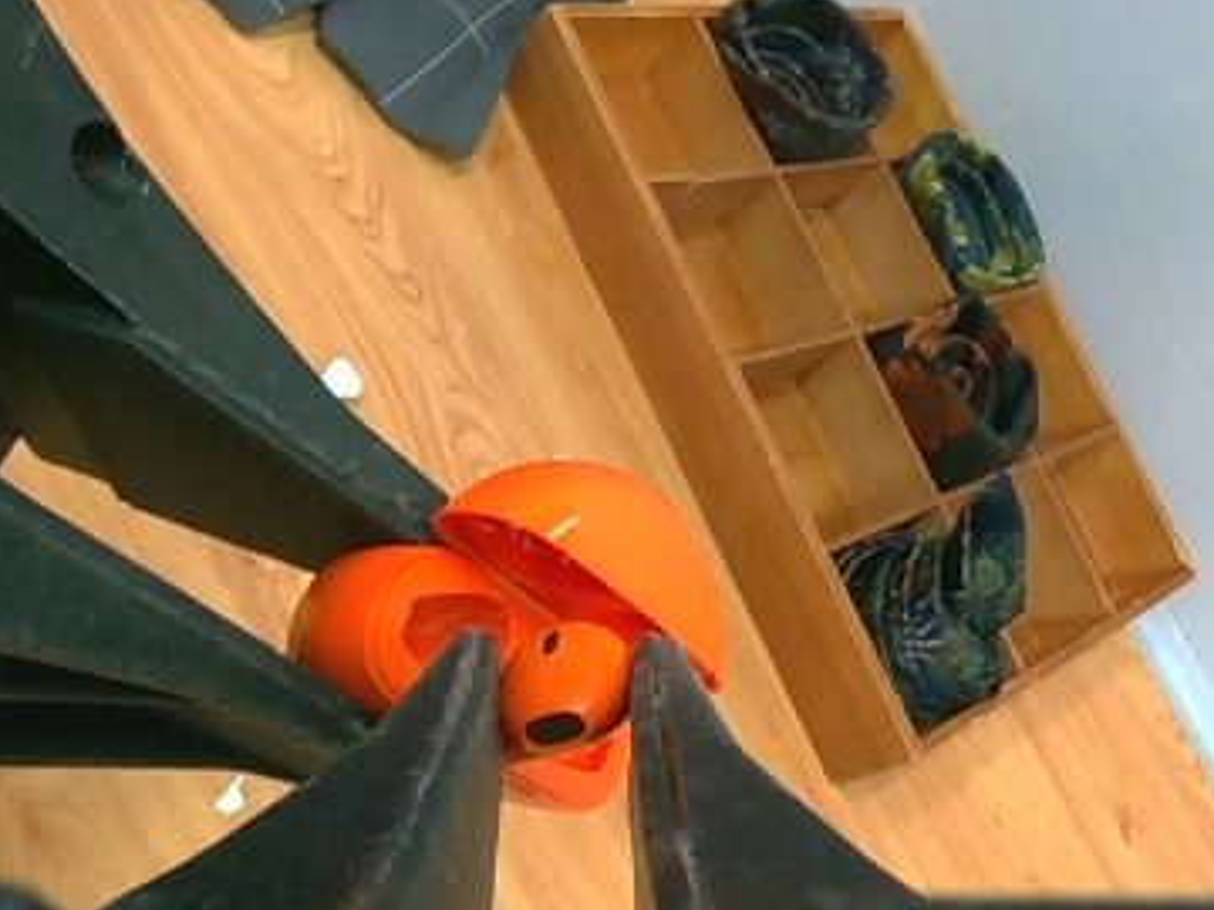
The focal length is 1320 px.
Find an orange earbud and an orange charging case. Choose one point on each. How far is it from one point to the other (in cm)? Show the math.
Orange earbud: pixel (571, 675), depth ≈ 13.8 cm
Orange charging case: pixel (571, 557), depth ≈ 15.2 cm
Offset across the image ≈ 1.2 cm
Depth offset = 15.2 - 13.8 = 1.4 cm
Total distance = √(offset across the image² + depth offset²) = √(1.2² + 1.4²) = 1.8 cm
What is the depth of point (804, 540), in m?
0.52
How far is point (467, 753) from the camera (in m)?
0.11
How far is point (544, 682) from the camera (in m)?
0.14
